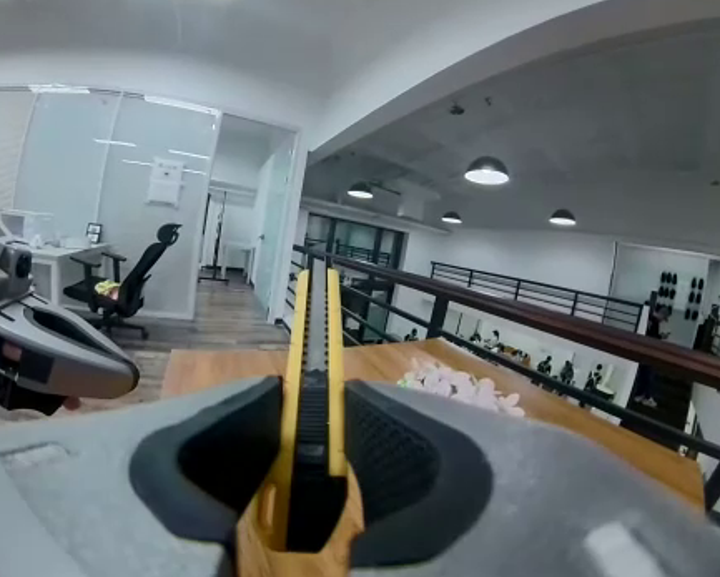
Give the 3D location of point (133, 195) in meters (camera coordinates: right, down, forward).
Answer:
(-2.276, -0.911, 1.796)

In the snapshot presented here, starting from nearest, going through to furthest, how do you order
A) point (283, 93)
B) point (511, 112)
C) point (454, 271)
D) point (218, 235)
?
1. point (283, 93)
2. point (511, 112)
3. point (218, 235)
4. point (454, 271)

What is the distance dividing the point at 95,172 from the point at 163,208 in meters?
0.877

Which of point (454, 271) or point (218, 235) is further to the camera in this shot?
point (454, 271)

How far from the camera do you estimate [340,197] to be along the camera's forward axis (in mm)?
5165

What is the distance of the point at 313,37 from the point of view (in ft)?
6.065

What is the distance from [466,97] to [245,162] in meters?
3.669

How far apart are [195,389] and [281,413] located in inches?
18.97

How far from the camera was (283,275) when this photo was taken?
2.832 m

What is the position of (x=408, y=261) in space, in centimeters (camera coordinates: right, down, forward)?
(139.3, -74.7, 726.9)

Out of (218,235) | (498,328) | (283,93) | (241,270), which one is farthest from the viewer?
(498,328)

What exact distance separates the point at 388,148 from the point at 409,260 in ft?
11.456

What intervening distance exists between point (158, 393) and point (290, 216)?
2.187 metres

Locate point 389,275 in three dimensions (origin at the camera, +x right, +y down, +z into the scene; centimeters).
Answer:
(18.5, -8.0, 156.6)

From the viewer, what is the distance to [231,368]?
0.558 meters

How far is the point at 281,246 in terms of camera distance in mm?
2751

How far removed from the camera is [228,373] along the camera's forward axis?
538 mm

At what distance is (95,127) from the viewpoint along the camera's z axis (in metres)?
1.362

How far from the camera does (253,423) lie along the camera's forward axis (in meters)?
0.081

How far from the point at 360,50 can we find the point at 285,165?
159.2 centimetres

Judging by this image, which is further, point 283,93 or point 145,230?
point 283,93

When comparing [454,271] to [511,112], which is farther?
[454,271]

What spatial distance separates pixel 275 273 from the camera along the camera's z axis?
2799mm
